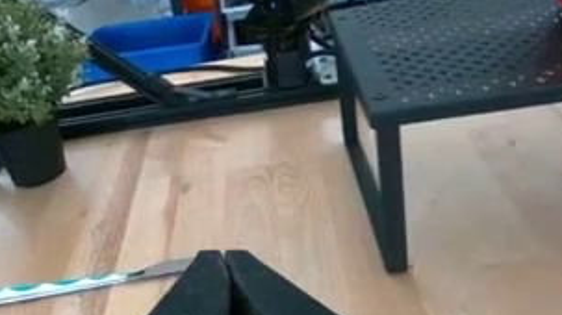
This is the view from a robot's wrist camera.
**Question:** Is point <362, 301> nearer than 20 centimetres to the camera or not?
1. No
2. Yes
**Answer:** 1.

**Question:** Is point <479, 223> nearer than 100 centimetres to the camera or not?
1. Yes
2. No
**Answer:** 1.

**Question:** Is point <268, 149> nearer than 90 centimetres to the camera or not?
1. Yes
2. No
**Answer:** 1.

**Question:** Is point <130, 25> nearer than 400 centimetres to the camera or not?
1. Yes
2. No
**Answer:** 1.

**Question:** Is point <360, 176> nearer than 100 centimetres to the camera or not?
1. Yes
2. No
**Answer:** 1.

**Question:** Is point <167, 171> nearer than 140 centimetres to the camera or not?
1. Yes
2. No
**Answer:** 1.

